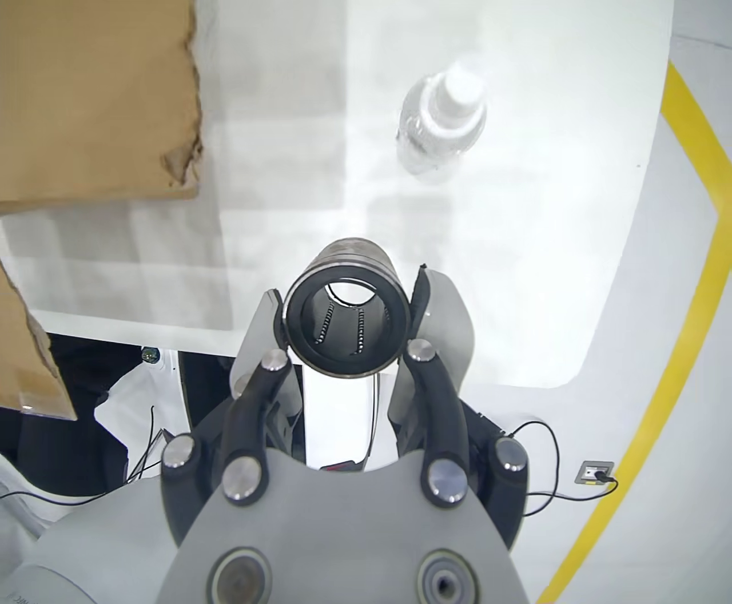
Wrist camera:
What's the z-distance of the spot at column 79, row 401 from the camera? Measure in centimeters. The depth is 56.1 centimeters.
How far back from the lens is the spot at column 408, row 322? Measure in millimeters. Around 94 millimeters.
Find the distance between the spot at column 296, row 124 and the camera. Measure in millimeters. Close to 218 millimeters.
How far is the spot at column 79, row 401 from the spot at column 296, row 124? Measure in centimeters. Straight line: 76.5 centimeters.
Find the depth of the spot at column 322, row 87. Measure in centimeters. It's about 20.7 centimeters away.
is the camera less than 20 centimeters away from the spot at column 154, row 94 Yes.
